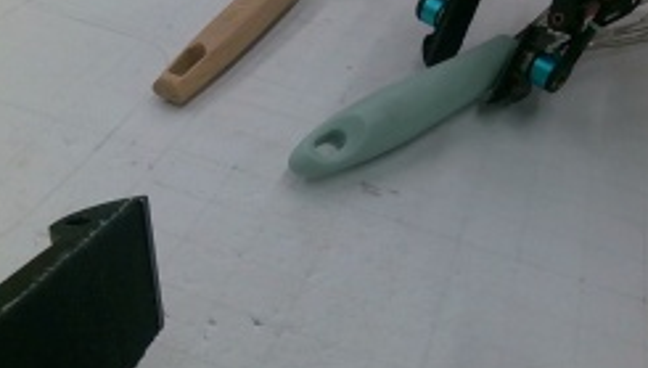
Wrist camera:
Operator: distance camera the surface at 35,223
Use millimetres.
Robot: 218 mm.
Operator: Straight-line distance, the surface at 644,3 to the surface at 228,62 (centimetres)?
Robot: 27.6 cm.
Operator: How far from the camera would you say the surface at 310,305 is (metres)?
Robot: 0.197 m.
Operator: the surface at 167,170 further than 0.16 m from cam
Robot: Yep.
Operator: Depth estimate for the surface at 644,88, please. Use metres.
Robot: 0.296 m.
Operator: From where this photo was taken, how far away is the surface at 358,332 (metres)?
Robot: 0.191 m.
